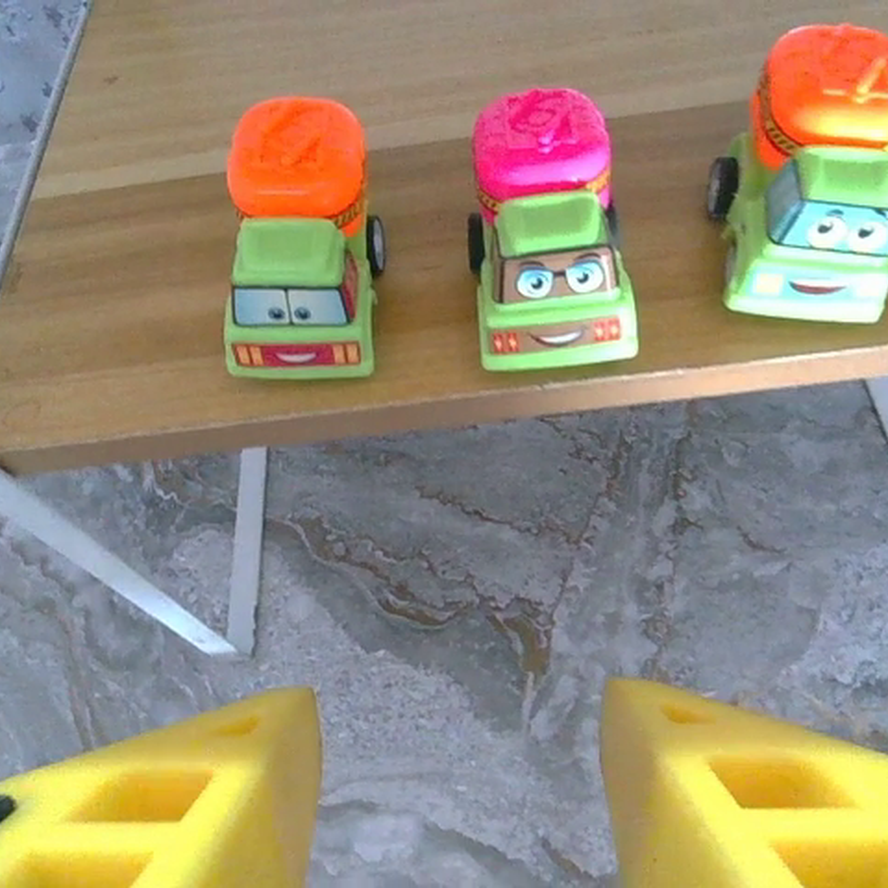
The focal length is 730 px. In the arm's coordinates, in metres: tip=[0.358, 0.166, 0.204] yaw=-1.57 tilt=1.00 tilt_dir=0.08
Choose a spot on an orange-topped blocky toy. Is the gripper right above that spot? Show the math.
Orange-topped blocky toy: at (838, 82)
Going straight down, the gripper lands at: (531, 820)
Error right in the image: about 0.072 m
Error up in the image: about 0.101 m
Image right, in the arm's axes = (cos(yaw), sin(yaw)) = (cos(-1.57), sin(-1.57)) = (0.001, -1.000)
Image up, in the arm's axes = (-sin(yaw), cos(yaw)) = (1.000, 0.001)
Move = error right * image right + error up * image up = 0.072 * (0.001, -1.000) + 0.101 * (1.000, 0.001) = (0.101, -0.072) m
Goal = tip + move = (0.358, 0.166) + (0.101, -0.072) = (0.459, 0.094) m
Distance to move = sqrt(0.101^2 + (-0.072)^2) = 0.124 m
Lined up (within 0.02 m)? 0.124 >= 0.02, so no
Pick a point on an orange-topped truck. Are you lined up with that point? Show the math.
Orange-topped truck: at (308, 263)
Going straight down, the gripper lands at: (531, 820)
Error right in the image: about -0.026 m
Error up in the image: about 0.080 m
Image right, in the arm's axes = (cos(yaw), sin(yaw)) = (cos(-1.57), sin(-1.57)) = (0.001, -1.000)
Image up, in the arm's axes = (-sin(yaw), cos(yaw)) = (1.000, 0.001)
Move = error right * image right + error up * image up = -0.026 * (0.001, -1.000) + 0.080 * (1.000, 0.001) = (0.080, 0.026) m
Goal = tip + move = (0.358, 0.166) + (0.080, 0.026) = (0.438, 0.192) m
Distance to move = sqrt(0.080^2 + 0.026^2) = 0.084 m
Lined up (within 0.02 m)? 0.084 >= 0.02, so no
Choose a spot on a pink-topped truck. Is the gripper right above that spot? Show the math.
Pink-topped truck: at (546, 259)
Going straight down, the gripper lands at: (531, 820)
Error right in the image: about 0.017 m
Error up in the image: about 0.074 m
Image right, in the arm's axes = (cos(yaw), sin(yaw)) = (cos(-1.57), sin(-1.57)) = (0.001, -1.000)
Image up, in the arm's axes = (-sin(yaw), cos(yaw)) = (1.000, 0.001)
Move = error right * image right + error up * image up = 0.017 * (0.001, -1.000) + 0.074 * (1.000, 0.001) = (0.074, -0.017) m
Goal = tip + move = (0.358, 0.166) + (0.074, -0.017) = (0.432, 0.149) m
Distance to move = sqrt(0.074^2 + (-0.017)^2) = 0.076 m
Lined up (within 0.02 m)? 0.076 >= 0.02, so no
